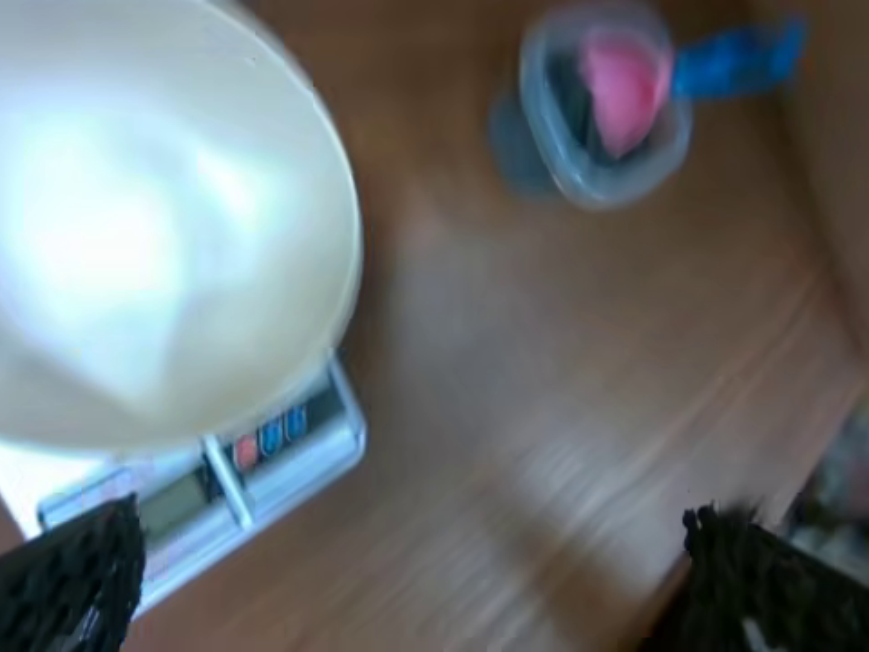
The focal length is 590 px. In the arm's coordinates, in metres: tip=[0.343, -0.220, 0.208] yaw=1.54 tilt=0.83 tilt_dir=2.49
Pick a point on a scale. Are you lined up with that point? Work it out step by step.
Scale: pixel (218, 488)
Going straight down, the gripper lands at: (185, 474)
Error right in the image ≈ 0.016 m
Error up in the image ≈ -0.007 m
Image right, in the arm's axes = (cos(yaw), sin(yaw)) = (cos(1.54), sin(1.54)) = (0.031, 1.000)
Image up, in the arm's axes = (-sin(yaw), cos(yaw)) = (-1.000, 0.031)
Move = error right × image right + error up × image up = 0.016 × (0.031, 1.000) + (-0.007) × (-1.000, 0.031) = (0.007, 0.016) m
Target = tip + move = (0.343, -0.220) + (0.007, 0.016) = (0.350, -0.204) m
Length of the move = √(0.007² + 0.016²) = 0.017 m
Lined up (within 0.02 m)? 0.017 < 0.02, so yes
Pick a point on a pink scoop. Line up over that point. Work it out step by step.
Pink scoop: pixel (623, 62)
Going straight down, the gripper lands at: (185, 474)
Error right in the image ≈ 0.258 m
Error up in the image ≈ 0.279 m
Image right, in the arm's axes = (cos(yaw), sin(yaw)) = (cos(1.54), sin(1.54)) = (0.031, 1.000)
Image up, in the arm's axes = (-sin(yaw), cos(yaw)) = (-1.000, 0.031)
Move = error right × image right + error up × image up = 0.258 × (0.031, 1.000) + 0.279 × (-1.000, 0.031) = (-0.271, 0.267) m
Target = tip + move = (0.343, -0.220) + (-0.271, 0.267) = (0.072, 0.047) m
Length of the move = √((-0.271)² + 0.267²) = 0.380 m
Lined up to begin with (within 0.02 m)? 0.380 ≥ 0.02, so no
